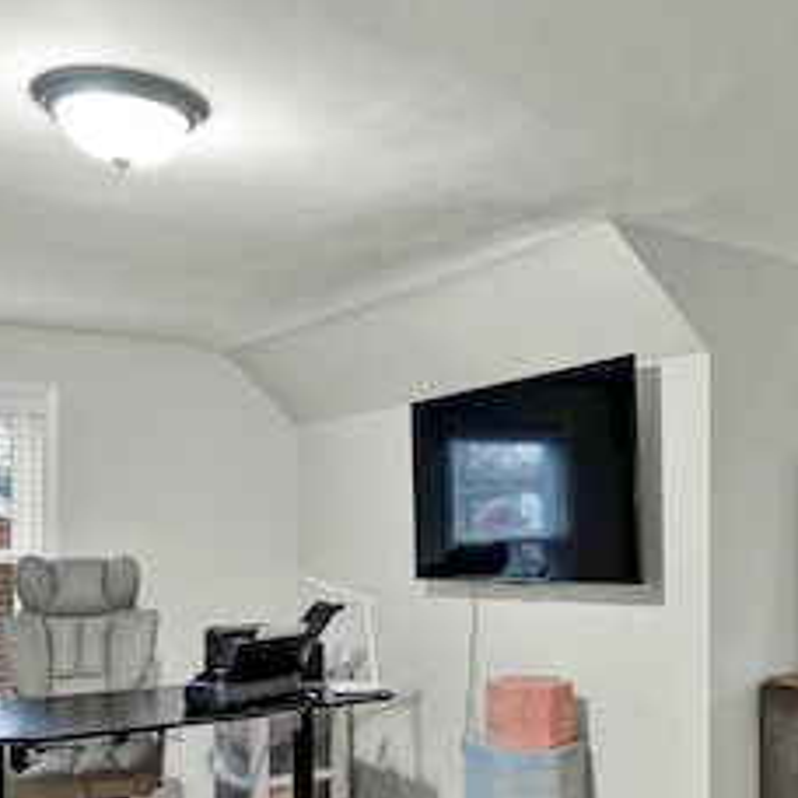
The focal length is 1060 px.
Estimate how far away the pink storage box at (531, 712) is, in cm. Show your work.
Edges: (484, 712), (577, 712)
Actual span: about 30.8 cm
Apparent span = 577 - 484 = 93 px
Depth = focal length * actual span / apparent span = 1060 * 30.8 / 93 = 351.1 cm
